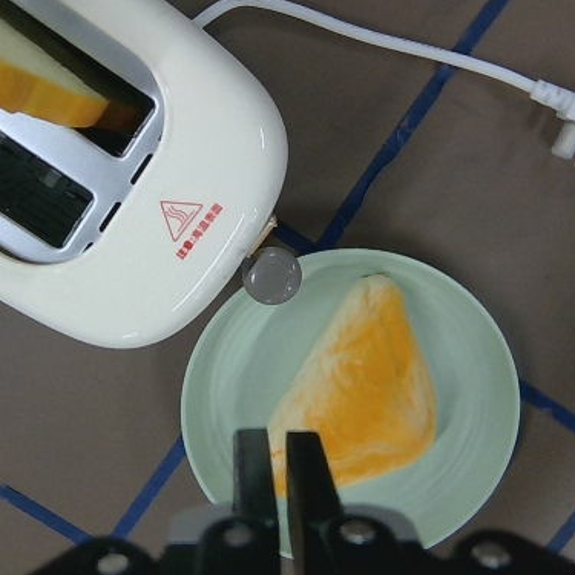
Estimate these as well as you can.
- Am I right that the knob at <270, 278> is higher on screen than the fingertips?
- yes
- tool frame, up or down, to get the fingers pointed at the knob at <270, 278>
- up
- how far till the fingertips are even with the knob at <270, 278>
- 128 millimetres
